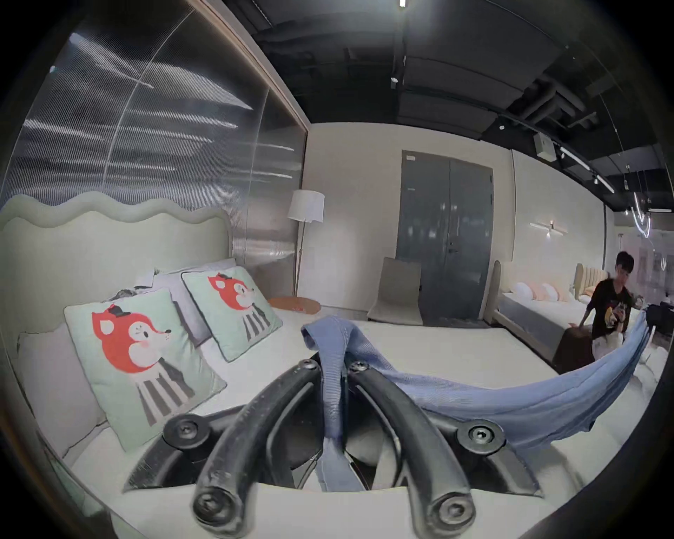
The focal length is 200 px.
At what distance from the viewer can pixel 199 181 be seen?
957 millimetres

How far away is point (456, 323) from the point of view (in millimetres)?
2418

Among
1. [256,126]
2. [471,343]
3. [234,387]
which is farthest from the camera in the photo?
[256,126]

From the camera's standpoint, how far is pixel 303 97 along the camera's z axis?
2.490 m

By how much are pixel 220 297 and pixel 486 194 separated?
325.6cm

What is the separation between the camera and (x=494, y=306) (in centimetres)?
225.2

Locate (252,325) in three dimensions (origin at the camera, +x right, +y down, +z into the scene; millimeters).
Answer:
(-372, 246, 801)

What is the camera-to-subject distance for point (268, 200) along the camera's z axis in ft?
6.083

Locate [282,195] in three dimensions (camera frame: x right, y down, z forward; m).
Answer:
(-0.634, -0.848, 2.154)

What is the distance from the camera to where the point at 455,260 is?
2.459 metres

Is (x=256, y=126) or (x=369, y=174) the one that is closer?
(x=256, y=126)

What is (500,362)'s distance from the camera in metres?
0.666

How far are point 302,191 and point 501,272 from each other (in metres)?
2.741

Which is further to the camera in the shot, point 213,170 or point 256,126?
point 256,126

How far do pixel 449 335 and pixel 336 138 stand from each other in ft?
9.221

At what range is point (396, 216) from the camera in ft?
8.260

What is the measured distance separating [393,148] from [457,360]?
267.0cm

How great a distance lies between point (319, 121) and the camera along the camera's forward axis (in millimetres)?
2505

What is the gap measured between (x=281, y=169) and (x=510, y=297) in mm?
3276

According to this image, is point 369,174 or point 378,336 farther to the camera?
point 369,174

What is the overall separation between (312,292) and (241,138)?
2.124 meters

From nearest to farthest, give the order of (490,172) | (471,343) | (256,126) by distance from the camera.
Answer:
(471,343), (256,126), (490,172)

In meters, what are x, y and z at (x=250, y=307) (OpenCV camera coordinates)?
(-0.400, 0.174, 0.848)
